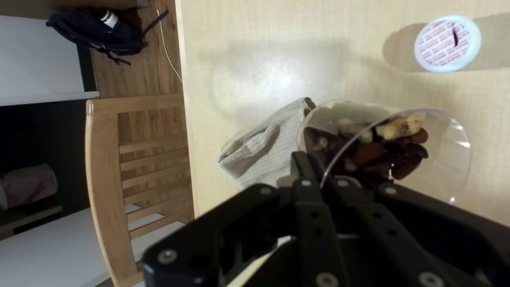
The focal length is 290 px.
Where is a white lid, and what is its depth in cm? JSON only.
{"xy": [443, 57], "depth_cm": 25.0}
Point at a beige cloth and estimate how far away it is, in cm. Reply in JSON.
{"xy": [254, 160], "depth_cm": 47.5}
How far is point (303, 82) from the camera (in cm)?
42.5
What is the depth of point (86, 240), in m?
1.893
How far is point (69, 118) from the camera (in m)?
2.840
